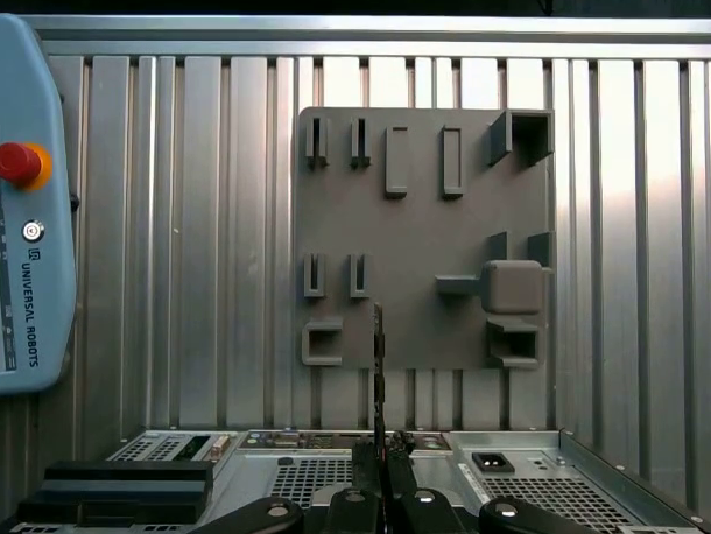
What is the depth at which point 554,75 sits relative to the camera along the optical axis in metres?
0.40

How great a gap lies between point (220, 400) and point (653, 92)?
45.4cm

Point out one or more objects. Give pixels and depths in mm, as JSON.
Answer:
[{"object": "holder plate", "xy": [420, 240], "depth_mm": 383}, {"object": "teach pendant", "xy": [26, 208], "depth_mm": 344}, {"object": "ribbed metal table", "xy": [189, 240], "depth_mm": 385}]

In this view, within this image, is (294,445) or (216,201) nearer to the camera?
(294,445)

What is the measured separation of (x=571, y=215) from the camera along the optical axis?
39.4cm

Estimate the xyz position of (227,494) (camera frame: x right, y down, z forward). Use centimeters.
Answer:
(-7.3, 13.1, 26.2)

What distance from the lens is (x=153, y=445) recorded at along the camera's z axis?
1.098 feet

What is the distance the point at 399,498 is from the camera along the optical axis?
11.3cm

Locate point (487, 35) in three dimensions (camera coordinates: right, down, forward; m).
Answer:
(0.114, -0.200, 0.399)

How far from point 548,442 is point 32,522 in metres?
0.35

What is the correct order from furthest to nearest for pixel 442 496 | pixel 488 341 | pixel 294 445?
pixel 488 341, pixel 294 445, pixel 442 496

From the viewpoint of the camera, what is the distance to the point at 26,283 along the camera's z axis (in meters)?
0.34

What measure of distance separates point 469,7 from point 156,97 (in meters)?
1.09

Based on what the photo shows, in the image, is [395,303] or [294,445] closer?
[294,445]

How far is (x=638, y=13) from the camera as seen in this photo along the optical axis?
1.25 m

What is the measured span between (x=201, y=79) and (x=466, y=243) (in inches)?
10.38

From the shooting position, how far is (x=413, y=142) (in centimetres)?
38.5

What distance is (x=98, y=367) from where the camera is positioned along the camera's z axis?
0.38 m
